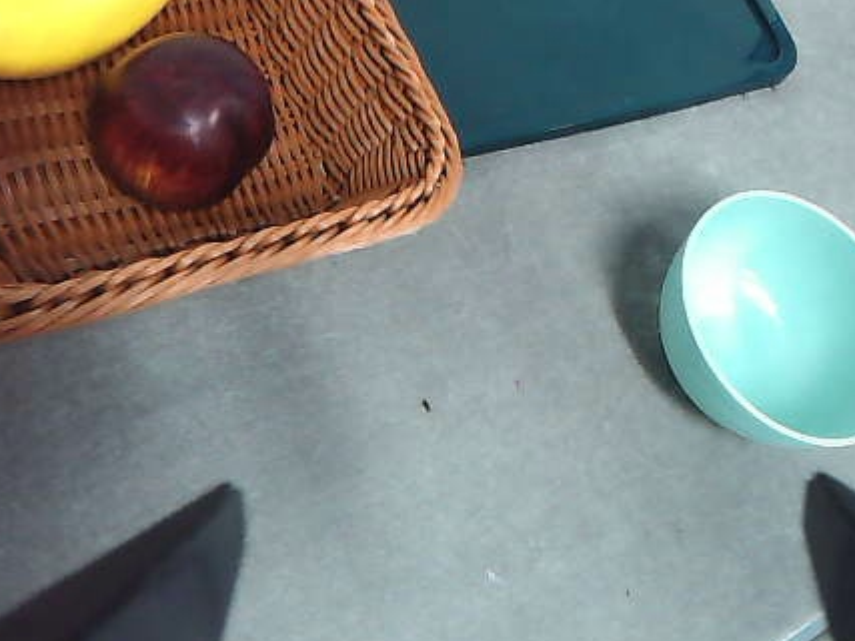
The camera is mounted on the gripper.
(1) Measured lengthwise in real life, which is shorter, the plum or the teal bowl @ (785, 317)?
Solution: the plum
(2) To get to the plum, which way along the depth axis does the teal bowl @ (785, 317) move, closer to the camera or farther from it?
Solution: closer
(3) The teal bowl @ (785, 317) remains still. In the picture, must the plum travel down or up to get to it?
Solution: down
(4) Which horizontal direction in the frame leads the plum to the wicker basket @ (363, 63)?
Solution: right
